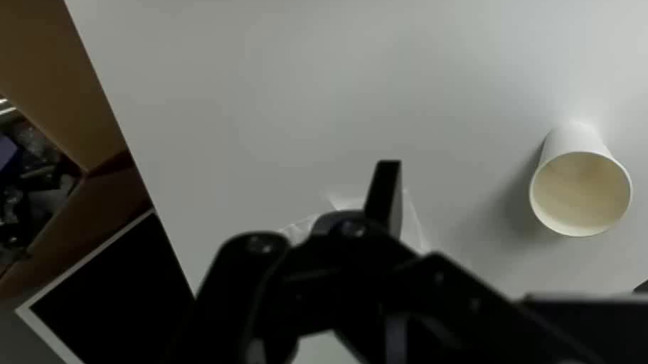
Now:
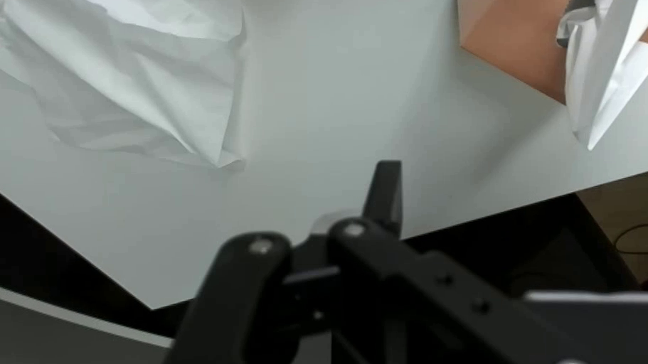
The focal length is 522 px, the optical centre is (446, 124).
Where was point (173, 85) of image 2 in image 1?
hidden
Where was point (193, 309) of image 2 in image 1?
on the gripper
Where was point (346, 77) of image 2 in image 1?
hidden
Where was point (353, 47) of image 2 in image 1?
hidden
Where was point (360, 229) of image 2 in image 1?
on the gripper
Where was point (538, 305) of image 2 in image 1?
on the gripper
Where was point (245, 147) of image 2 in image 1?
hidden
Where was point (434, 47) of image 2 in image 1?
hidden
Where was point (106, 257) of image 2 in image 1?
out of view
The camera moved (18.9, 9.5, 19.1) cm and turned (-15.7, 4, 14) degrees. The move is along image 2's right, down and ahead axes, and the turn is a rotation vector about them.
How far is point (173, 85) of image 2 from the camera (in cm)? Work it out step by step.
In image 1: hidden, so can't triangulate
Depth ~ 49.2 cm
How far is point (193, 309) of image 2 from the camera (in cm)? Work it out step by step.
In image 1: it moves with the camera, so can't triangulate
Depth ~ 8.9 cm
